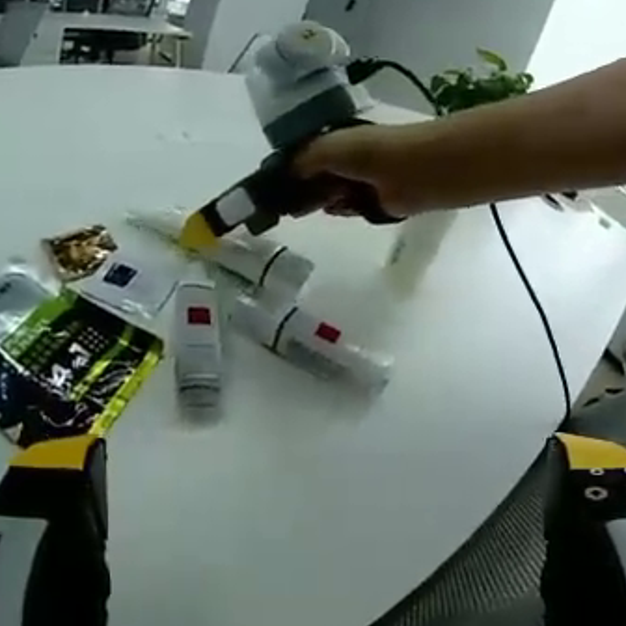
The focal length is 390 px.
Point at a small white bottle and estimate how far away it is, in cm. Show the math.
Location: (304, 340)
Edges: (235, 304), (387, 380)
Span in the image = √((387 - 235)² + (380 - 304)²) = 170 px
Physical span ≈ 12.1 cm
Depth = focal length × physical span / span in the image = 390 × 12.1 / 170 = 27.8 cm
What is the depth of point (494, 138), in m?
0.197
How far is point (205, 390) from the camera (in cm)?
21.1
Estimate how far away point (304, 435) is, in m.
0.231
